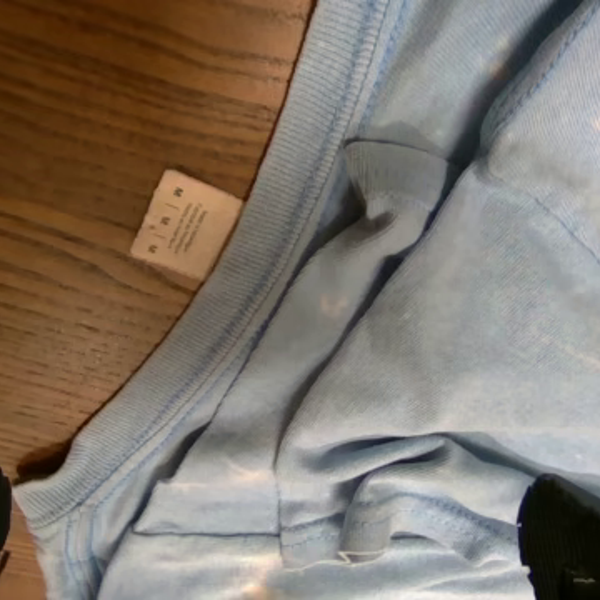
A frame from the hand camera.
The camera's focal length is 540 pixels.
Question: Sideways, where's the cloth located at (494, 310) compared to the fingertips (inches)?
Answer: 2.4 in right or so.

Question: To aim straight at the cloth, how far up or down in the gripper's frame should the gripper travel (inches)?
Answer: Offset is 0.2 in up.

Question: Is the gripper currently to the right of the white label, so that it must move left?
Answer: Yes.

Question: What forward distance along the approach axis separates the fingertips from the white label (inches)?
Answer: The white label is 2.8 in ahead.

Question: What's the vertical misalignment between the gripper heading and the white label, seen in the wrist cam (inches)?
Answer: Offset is 1.1 in up.

